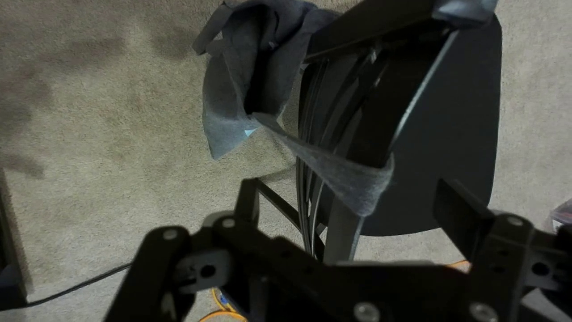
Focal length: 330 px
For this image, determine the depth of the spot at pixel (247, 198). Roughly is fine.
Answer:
approx. 14 cm
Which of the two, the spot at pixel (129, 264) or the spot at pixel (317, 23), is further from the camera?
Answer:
the spot at pixel (129, 264)
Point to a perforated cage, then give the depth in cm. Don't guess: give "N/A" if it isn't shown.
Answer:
N/A
